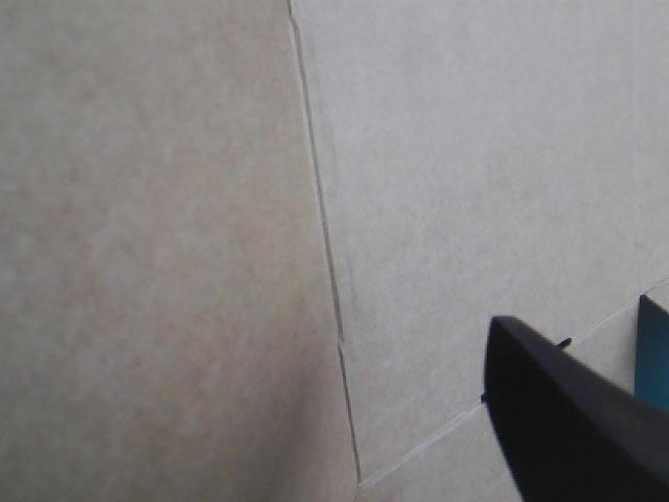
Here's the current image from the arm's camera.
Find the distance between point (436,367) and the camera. 18.4 cm.
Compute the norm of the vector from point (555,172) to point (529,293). 5.2 cm.
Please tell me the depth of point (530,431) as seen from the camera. 9.8 cm.
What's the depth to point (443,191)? 17.9 cm.
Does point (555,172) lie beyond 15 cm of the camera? Yes.
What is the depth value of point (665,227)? 28.2 cm.
